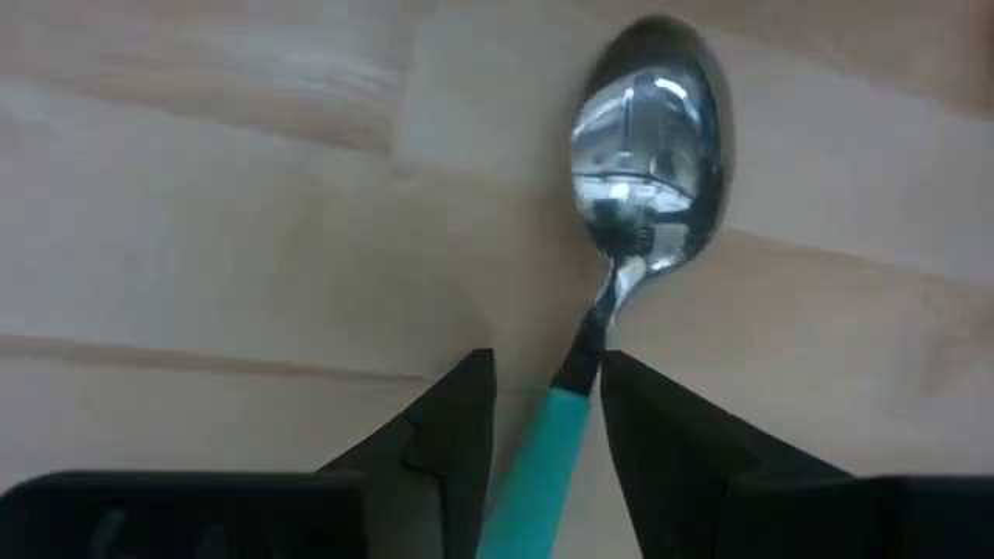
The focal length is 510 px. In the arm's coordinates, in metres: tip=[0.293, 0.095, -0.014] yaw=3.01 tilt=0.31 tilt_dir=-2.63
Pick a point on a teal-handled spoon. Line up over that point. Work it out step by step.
Teal-handled spoon: pixel (649, 140)
Spot straight below the gripper: (547, 369)
Offset right in the picture ≈ 0.014 m
Offset up in the picture ≈ 0.047 m
Picture right, in the arm's axes = (cos(yaw), sin(yaw)) = (cos(3.01), sin(3.01)) = (-0.991, 0.131)
Picture up, in the arm's axes = (-sin(yaw), cos(yaw)) = (-0.131, -0.991)
Move = offset right * picture right + offset up * picture up = 0.014 * (-0.991, 0.131) + 0.047 * (-0.131, -0.991) = (-0.020, -0.045) m
Goal = tip + move = (0.293, 0.095) + (-0.020, -0.045) = (0.273, 0.050) m
Distance to move = sqrt((-0.020)^2 + (-0.045)^2) = 0.049 m
Already lined up (within 0.02 m)? 0.049 >= 0.02, so no
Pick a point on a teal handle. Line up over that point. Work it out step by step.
Teal handle: pixel (535, 465)
Spot straight below the gripper: (547, 369)
Offset right in the picture ≈ -0.006 m
Offset up in the picture ≈ -0.015 m
Picture right, in the arm's axes = (cos(yaw), sin(yaw)) = (cos(3.01), sin(3.01)) = (-0.991, 0.131)
Picture up, in the arm's axes = (-sin(yaw), cos(yaw)) = (-0.131, -0.991)
Move = offset right * picture right + offset up * picture up = -0.006 * (-0.991, 0.131) + (-0.015) * (-0.131, -0.991) = (0.008, 0.014) m
Goal = tip + move = (0.293, 0.095) + (0.008, 0.014) = (0.301, 0.109) m
Distance to move = sqrt(0.008^2 + 0.014^2) = 0.016 m
Already lined up (within 0.02 m)? 0.016 < 0.02, so yes
